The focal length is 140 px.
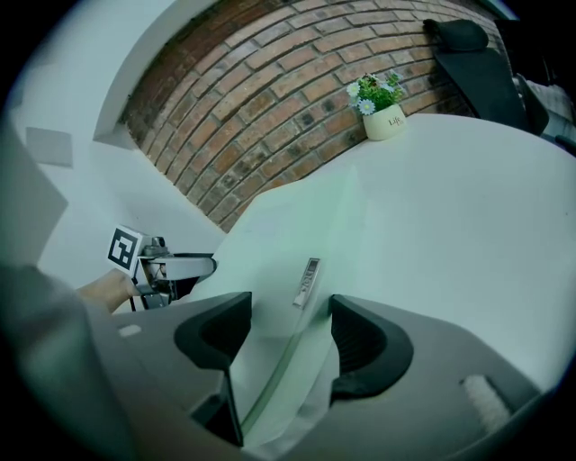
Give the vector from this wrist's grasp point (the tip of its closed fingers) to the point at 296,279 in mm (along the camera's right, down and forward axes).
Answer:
(11, -16, -13)

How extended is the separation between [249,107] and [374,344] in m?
0.503

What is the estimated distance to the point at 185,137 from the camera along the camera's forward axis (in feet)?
1.082

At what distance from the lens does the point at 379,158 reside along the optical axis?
25.6 cm

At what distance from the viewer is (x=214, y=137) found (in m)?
0.345

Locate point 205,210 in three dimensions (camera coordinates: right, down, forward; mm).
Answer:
(-338, -71, 487)

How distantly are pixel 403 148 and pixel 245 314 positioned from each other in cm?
39.4

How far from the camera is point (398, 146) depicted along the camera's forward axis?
0.783ft

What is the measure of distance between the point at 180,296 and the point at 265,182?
0.394 meters

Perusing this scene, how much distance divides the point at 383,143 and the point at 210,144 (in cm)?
51.0

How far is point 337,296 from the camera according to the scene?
82mm

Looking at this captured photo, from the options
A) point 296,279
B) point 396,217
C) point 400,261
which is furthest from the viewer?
point 396,217

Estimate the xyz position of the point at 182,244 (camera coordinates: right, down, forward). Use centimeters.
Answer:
(-36.0, 5.4, 38.0)

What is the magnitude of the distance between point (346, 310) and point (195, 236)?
0.524 metres

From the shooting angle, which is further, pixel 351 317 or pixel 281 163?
pixel 281 163

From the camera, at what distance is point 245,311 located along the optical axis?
0.081m

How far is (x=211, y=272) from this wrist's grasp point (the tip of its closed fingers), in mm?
141

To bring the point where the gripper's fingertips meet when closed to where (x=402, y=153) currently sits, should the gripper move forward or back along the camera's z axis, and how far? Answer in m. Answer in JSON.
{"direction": "forward", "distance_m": 0.109}

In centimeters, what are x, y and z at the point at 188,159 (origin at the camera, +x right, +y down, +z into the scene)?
(-35.1, -23.5, 37.4)

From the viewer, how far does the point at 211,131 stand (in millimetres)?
334

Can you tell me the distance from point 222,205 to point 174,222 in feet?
0.607

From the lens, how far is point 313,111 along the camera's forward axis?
0.321 meters

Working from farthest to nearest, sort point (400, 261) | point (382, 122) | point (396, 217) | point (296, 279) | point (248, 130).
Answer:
1. point (248, 130)
2. point (382, 122)
3. point (396, 217)
4. point (400, 261)
5. point (296, 279)

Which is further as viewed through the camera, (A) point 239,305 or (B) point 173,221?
(B) point 173,221

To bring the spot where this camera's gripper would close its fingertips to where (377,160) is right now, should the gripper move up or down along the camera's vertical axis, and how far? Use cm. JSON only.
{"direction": "up", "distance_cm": 20.3}

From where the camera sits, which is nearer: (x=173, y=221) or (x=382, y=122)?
(x=382, y=122)

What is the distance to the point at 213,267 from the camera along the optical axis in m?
0.189
